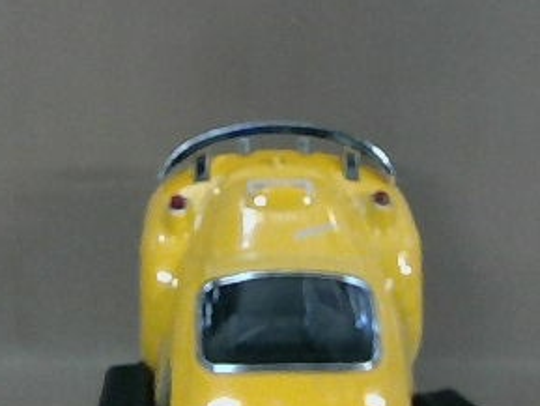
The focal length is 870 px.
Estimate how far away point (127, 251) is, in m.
0.194
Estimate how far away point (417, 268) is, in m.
0.154
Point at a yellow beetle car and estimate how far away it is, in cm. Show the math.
Location: (281, 240)
Endpoints: (141, 335), (419, 335)
Apparent span = 419 - 141 = 278 px
Physical span ≈ 4.8 cm
Depth = focal length * physical span / apparent span = 870 * 4.8 / 278 = 15.0 cm
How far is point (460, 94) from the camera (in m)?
0.193
